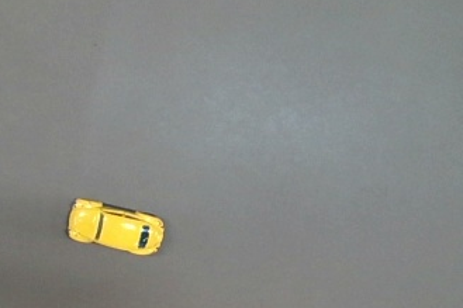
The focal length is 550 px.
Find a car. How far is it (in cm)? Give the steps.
Position in the image: (116, 227)
Edges: (69, 217), (164, 239)
Span in the image = √((164 - 69)² + (239 - 217)²) = 98 px
True span ≈ 10.7 cm
Depth = focal length × true span / span in the image = 550 × 10.7 / 98 = 60.1 cm
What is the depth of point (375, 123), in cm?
60.1
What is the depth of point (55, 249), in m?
0.631
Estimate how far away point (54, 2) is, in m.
0.594
